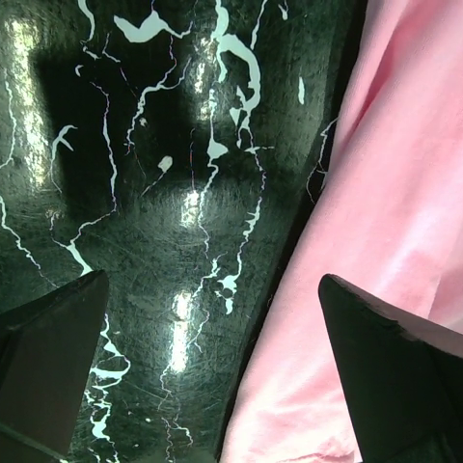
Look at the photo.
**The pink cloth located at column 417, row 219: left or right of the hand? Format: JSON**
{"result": "right"}

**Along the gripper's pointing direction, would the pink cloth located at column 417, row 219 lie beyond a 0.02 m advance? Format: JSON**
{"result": true}

